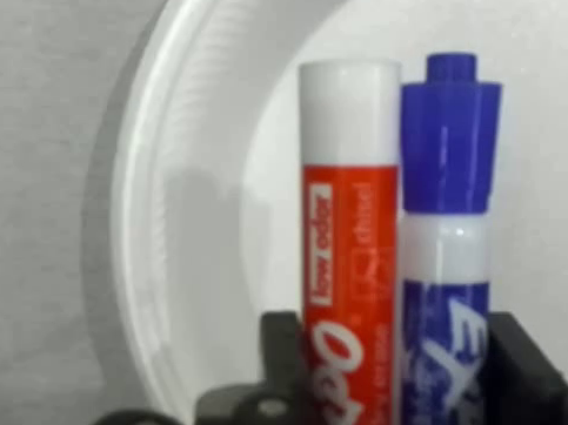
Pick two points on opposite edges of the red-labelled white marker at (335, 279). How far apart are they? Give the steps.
Physical span ≈ 1.7 cm
Endpoints: (302, 279), (396, 279)
Span in the image = 396 − 302 = 94 px
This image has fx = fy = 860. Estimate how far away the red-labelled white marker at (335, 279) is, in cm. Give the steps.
Distance from the camera = focal length × physical span / span in the image = 860 × 1.7 / 94 = 15.6 cm
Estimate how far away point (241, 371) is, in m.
0.242
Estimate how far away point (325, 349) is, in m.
0.158
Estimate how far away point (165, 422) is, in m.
0.123
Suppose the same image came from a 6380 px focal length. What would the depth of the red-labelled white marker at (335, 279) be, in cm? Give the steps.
Distance from the camera = focal length × physical span / span in the image = 6380 × 1.7 / 94 = 115.4 cm
